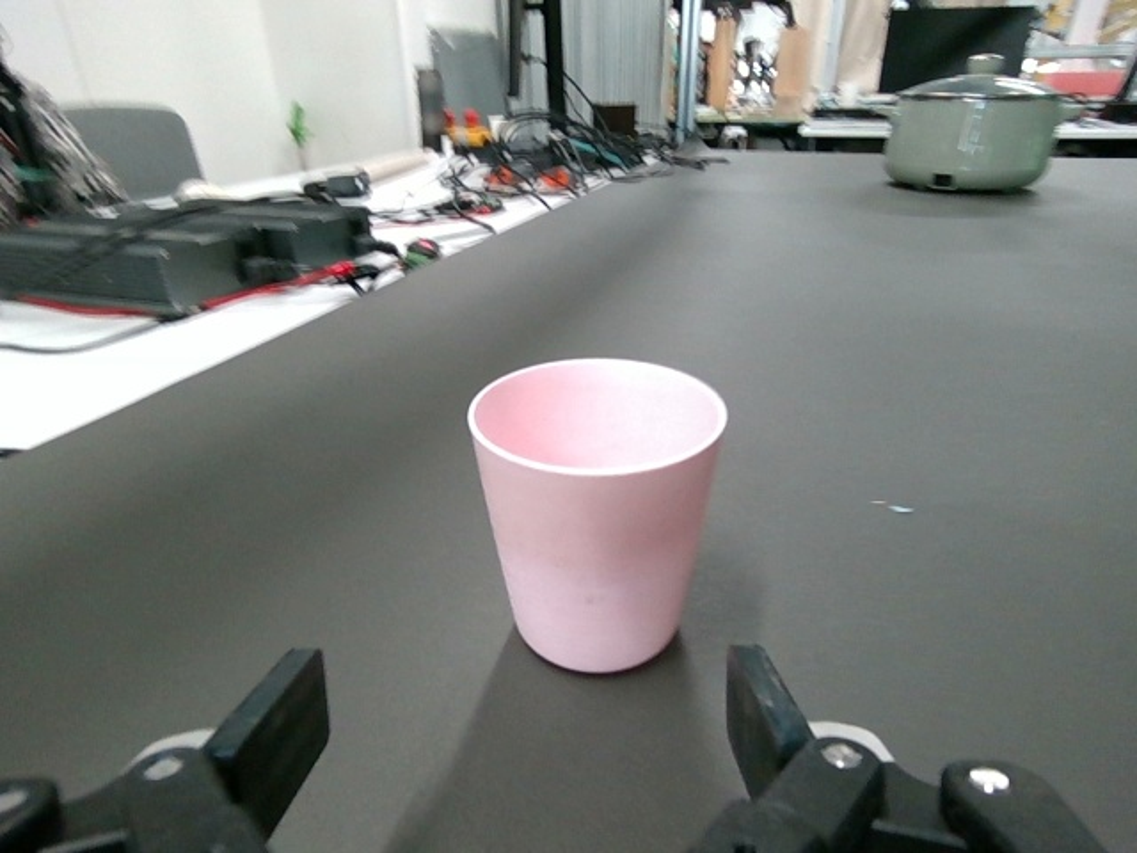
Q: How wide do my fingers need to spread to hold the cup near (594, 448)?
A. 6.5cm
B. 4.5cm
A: A
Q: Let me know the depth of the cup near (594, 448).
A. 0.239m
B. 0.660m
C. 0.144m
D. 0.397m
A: A
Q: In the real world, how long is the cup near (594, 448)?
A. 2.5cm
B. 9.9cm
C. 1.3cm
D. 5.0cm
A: B
